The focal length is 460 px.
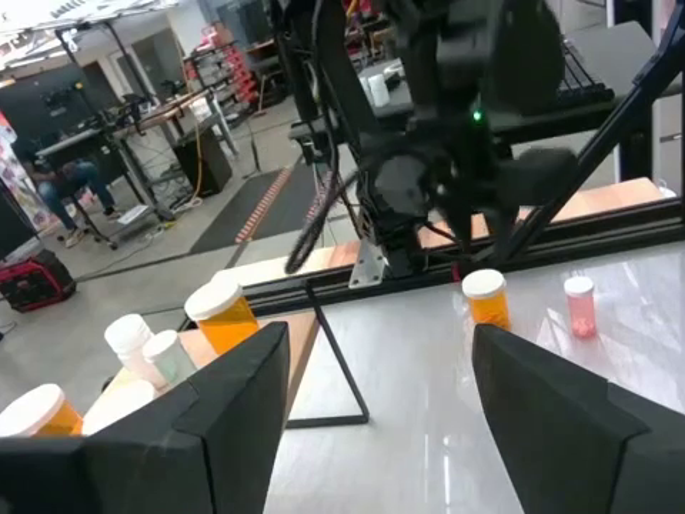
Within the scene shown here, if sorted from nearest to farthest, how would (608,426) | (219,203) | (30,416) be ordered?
(608,426) < (30,416) < (219,203)

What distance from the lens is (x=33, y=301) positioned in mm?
3469

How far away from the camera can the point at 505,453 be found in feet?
0.295

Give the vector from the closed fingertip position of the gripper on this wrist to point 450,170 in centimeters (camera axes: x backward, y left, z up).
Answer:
(-25.7, -7.6, 8.8)

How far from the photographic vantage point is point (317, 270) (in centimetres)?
76.3

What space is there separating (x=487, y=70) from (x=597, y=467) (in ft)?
0.932

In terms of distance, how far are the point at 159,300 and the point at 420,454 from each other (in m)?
2.709

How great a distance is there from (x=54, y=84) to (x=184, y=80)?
127.4 centimetres

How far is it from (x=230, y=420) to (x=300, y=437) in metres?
0.458

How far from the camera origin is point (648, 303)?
0.488 m

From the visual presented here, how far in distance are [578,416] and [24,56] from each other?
17.305 feet

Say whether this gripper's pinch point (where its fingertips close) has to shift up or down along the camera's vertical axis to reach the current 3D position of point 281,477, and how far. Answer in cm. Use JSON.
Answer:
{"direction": "down", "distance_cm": 19.9}

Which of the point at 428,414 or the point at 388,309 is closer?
the point at 428,414

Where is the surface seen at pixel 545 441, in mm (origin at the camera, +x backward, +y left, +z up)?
(-75, -33, -30)

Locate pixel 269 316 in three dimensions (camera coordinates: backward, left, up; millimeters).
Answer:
(-714, 113, -92)

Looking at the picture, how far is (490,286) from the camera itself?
0.498 meters

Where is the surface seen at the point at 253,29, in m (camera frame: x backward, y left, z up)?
(-4.702, 0.908, 2.317)

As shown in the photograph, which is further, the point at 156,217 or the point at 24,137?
the point at 156,217

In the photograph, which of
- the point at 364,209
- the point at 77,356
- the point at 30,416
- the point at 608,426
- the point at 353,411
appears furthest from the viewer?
the point at 77,356

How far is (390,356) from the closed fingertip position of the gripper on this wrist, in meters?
0.455

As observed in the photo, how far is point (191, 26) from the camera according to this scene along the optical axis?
453.2 centimetres

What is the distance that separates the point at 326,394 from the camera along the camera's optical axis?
1.737 ft

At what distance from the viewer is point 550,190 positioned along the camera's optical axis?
13.61 inches

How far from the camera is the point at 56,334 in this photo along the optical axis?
2958 mm

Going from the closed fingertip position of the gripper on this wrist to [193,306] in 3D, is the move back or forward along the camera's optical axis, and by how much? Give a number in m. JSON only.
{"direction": "forward", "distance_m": 0.246}

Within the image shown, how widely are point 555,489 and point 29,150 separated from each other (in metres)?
4.448

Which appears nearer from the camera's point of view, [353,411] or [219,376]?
[219,376]
